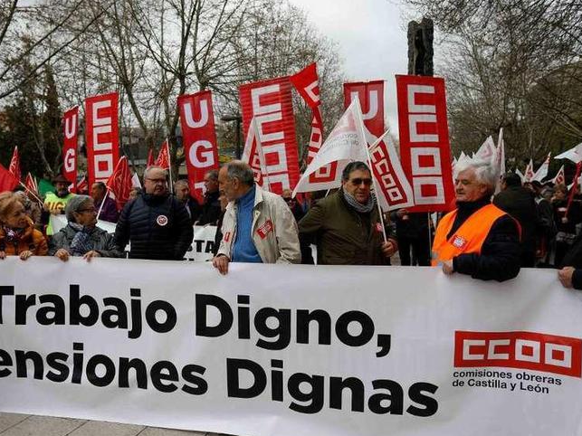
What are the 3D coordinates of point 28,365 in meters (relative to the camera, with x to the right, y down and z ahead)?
(-1.82, 1.03, 3.56)

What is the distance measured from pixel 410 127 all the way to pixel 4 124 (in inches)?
1551

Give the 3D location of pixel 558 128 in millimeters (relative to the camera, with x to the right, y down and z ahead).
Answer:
(12928, -4319, 26669)

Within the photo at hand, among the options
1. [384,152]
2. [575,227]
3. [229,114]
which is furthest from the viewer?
[229,114]

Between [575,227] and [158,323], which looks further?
[575,227]

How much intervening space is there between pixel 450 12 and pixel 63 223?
7.75 metres

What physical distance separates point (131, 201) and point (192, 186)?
115 inches

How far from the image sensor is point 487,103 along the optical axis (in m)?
32.5

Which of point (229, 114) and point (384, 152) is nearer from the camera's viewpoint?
point (384, 152)

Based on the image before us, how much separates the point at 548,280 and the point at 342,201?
1307 millimetres

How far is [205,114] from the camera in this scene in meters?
7.60

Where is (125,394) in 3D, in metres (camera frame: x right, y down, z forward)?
(-1.10, 1.18, 3.45)

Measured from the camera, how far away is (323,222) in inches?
142

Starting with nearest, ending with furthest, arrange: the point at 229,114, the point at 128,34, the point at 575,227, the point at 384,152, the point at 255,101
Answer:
the point at 384,152 < the point at 255,101 < the point at 575,227 < the point at 128,34 < the point at 229,114

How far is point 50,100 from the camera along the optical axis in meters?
23.0

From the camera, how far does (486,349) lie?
307 centimetres

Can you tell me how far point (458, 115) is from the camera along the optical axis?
3764 cm

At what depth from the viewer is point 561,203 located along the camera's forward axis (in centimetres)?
1120

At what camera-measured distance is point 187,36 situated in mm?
19584

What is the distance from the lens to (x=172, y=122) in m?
21.9

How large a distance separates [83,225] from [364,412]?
2664 mm

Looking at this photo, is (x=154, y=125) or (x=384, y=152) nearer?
(x=384, y=152)

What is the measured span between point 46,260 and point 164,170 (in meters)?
1.48
